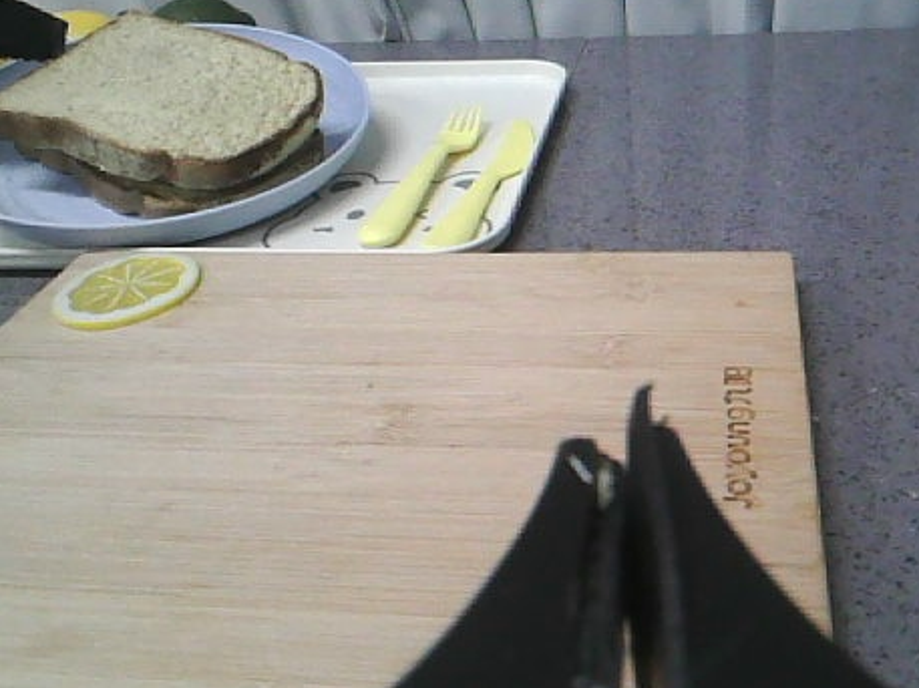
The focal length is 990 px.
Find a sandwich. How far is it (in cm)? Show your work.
Position in the image: (177, 119)
Endpoints: (14, 82), (318, 158)
Size in the image = sqrt((318 - 14)^2 + (158 - 82)^2) = 313 px
Actual size ≈ 16.7 cm
Distance from the camera = focal length * actual size / size in the image = 990 * 16.7 / 313 = 52.8 cm
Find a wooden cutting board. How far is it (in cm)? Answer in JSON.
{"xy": [240, 497], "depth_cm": 31.9}
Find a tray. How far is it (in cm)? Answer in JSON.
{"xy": [415, 95], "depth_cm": 67.4}
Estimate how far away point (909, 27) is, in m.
0.75
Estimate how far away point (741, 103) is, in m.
0.64
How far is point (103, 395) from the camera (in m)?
0.37
